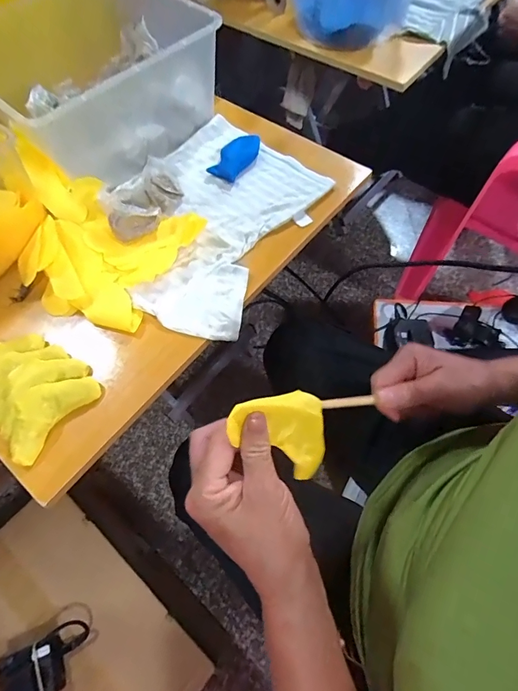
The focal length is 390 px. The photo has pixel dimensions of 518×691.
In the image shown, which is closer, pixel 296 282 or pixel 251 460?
pixel 251 460

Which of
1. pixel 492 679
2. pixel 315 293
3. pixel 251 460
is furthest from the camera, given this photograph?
pixel 315 293

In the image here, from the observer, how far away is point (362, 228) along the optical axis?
3.743 feet

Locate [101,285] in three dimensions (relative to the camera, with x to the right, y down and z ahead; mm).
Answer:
(-198, -76, 488)

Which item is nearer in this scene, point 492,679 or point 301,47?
point 492,679

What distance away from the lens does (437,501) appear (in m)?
0.32

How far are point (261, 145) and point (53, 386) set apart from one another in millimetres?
455

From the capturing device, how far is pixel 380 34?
62.5cm

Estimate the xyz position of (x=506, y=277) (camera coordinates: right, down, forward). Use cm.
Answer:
(64.2, -17.5, 100.6)

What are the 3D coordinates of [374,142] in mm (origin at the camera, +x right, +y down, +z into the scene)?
(331, -581, 1110)

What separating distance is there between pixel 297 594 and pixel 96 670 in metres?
0.55

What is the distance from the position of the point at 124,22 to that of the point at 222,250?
0.46 meters

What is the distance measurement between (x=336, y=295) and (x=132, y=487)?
702mm

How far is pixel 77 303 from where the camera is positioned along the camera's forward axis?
1.581 ft

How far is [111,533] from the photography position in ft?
2.30

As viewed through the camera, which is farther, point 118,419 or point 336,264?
point 336,264

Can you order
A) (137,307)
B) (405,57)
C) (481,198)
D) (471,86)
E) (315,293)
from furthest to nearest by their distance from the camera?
(315,293)
(471,86)
(481,198)
(405,57)
(137,307)

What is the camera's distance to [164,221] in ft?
1.73

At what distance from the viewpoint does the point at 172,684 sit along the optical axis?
1.945 feet

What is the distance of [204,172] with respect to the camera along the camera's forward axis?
587mm

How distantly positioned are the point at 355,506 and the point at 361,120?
1.01 meters

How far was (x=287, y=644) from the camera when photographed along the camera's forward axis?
0.24m

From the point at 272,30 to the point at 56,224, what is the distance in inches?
20.06
